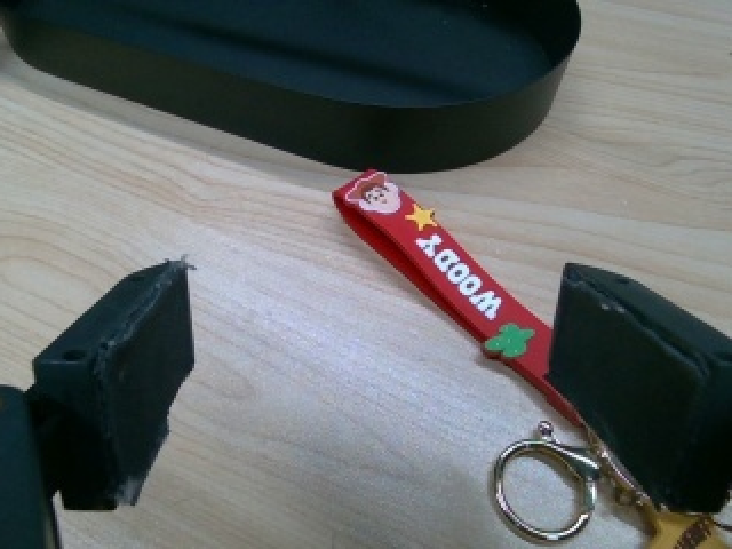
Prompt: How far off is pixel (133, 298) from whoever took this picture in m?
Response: 0.078 metres

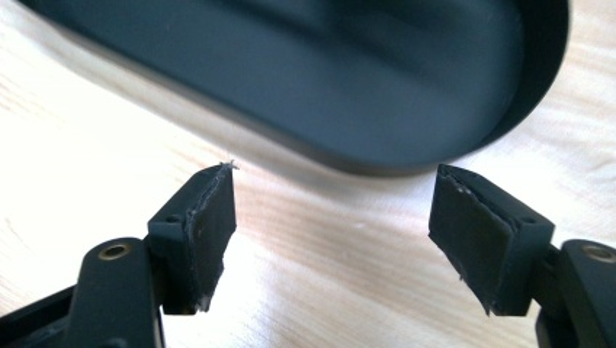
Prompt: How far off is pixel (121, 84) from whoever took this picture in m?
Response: 0.170 metres

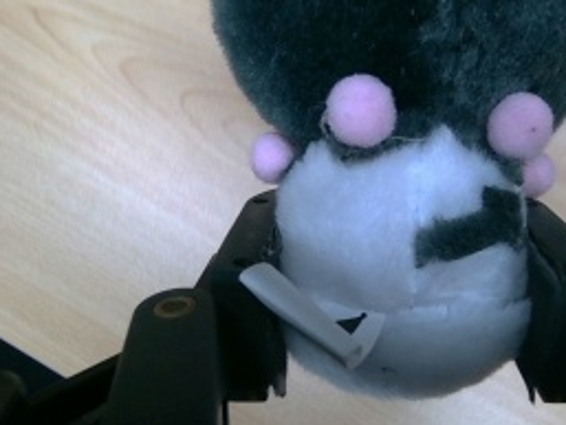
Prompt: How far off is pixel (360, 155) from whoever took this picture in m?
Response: 0.072 metres

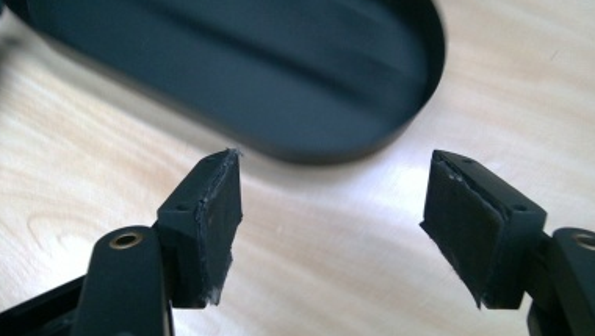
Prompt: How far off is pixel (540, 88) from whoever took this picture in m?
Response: 0.222 metres

